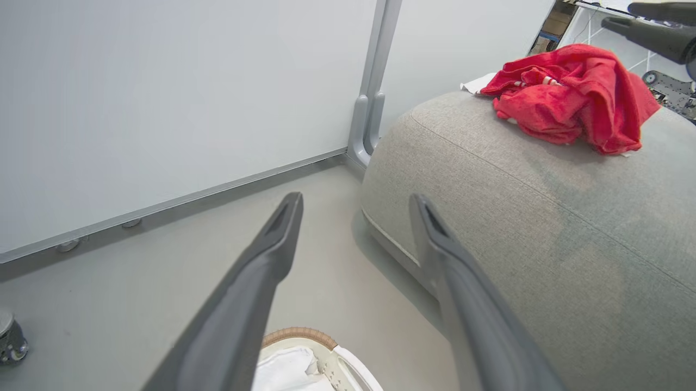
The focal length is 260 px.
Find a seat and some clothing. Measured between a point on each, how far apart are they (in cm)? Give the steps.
Seat: at (517, 217), depth: about 33.3 cm
Clothing: at (571, 92), depth: about 33.4 cm
Offset in the image plane: about 17.9 cm
Depth offset = 33.4 - 33.3 = 0.1 cm
Straight-line distance = sqrt(offset in the image plane^2 + depth offset^2) = sqrt(17.9^2 + 0.1^2) = 17.9 cm
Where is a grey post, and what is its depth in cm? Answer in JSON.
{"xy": [372, 109], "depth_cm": 76.8}
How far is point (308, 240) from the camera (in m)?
0.605
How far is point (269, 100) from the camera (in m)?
0.545
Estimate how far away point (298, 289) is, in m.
0.514
